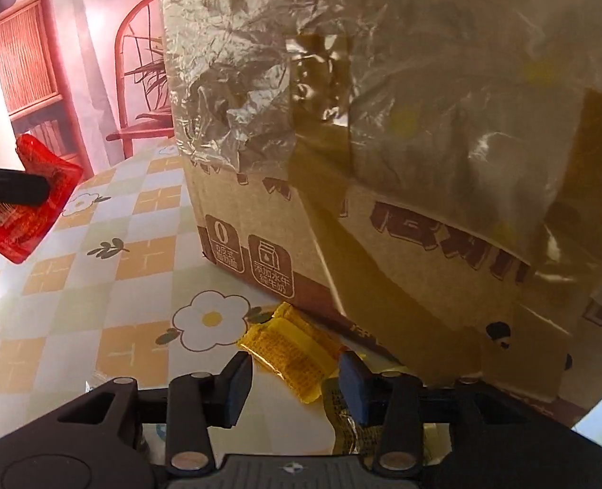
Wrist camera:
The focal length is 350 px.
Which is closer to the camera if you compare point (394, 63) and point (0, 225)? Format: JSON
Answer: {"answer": "point (394, 63)"}
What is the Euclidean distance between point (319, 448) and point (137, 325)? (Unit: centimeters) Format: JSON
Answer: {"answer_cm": 15.2}
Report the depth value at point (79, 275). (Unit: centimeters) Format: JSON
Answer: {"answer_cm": 27.8}
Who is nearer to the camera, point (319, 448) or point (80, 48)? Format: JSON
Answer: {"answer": "point (319, 448)"}
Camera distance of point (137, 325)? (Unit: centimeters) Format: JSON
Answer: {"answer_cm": 22.9}
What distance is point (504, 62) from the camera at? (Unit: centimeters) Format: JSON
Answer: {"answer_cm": 8.6}
